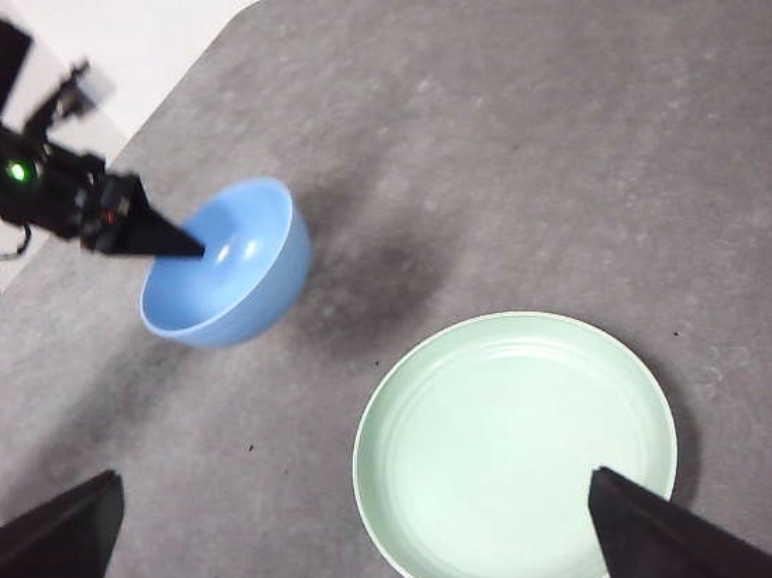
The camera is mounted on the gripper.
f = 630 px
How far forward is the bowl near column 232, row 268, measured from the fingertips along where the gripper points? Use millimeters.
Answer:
391 mm
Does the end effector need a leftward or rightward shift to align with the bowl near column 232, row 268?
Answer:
Left
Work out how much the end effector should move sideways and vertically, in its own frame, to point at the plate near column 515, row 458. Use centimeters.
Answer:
10.1 cm to the right; 14.7 cm down
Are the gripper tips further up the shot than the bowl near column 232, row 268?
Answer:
No
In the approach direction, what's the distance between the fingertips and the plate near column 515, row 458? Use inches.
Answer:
9.6 in
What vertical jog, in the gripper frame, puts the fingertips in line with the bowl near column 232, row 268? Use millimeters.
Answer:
61 mm down
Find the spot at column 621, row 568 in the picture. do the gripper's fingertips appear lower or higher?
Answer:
Higher
